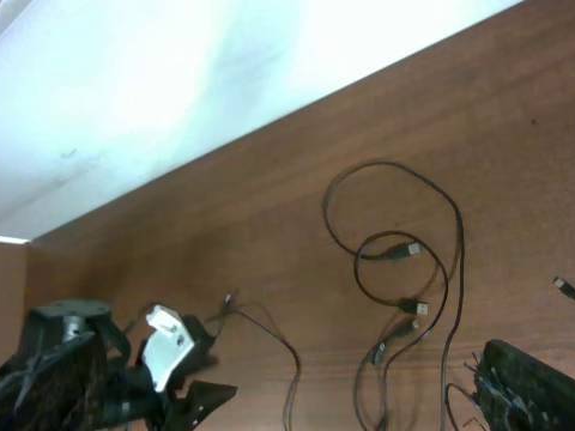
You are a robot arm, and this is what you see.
[request] Length of the straight line joining pixel column 133, row 283 and pixel column 1, row 302 in cm? Use a full sentence.
[reply] The direct distance between pixel column 133, row 283 and pixel column 1, row 302 works out to 46.1 centimeters.
[request] Length of the straight line joining pixel column 182, row 25 and pixel column 403, row 32 in cm? Use a full sentence.
[reply] The direct distance between pixel column 182, row 25 and pixel column 403, row 32 works out to 28.4 centimeters.
[request] Length of the straight line joining pixel column 171, row 326 and pixel column 562, row 408 in cm? Use a full sentence.
[reply] The direct distance between pixel column 171, row 326 and pixel column 562, row 408 works out to 39.1 centimeters.
[request] From where the camera stands, is pixel column 403, row 32 or pixel column 133, row 283 closer? Use a full sentence.
[reply] Depth-wise, of pixel column 403, row 32 and pixel column 133, row 283, the nearer is pixel column 403, row 32.
[request] Given pixel column 562, row 408 and pixel column 171, row 326, return the one closer to the camera. Use a full sentence.
[reply] Between pixel column 562, row 408 and pixel column 171, row 326, the lens is nearest to pixel column 562, row 408.
[request] Tell me whether pixel column 182, row 25 is closer to the camera than pixel column 364, row 127.
[reply] yes
[request] Can you tell if pixel column 1, row 302 is more than 200 centimeters away from the camera?
[reply] no
